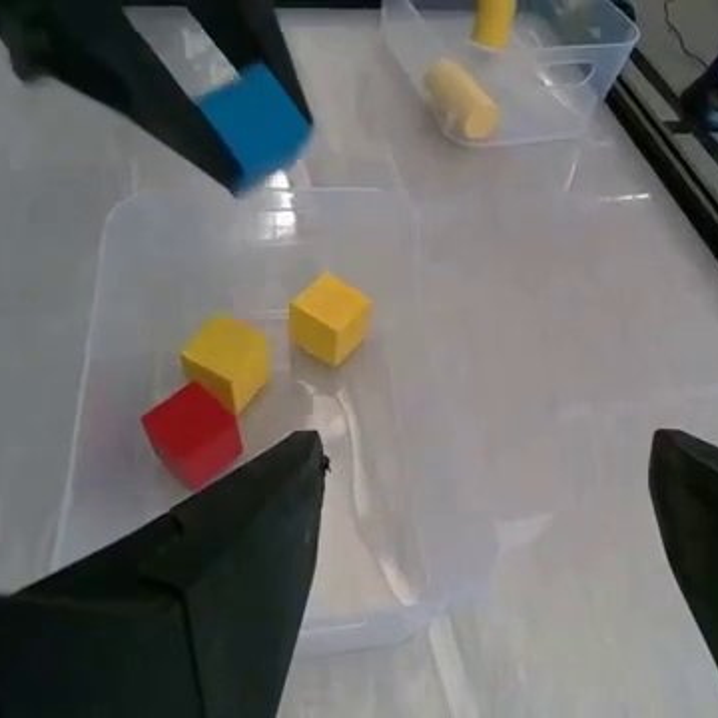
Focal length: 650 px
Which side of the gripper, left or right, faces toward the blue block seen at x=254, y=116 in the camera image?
left

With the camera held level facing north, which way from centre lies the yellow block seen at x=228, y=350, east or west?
west

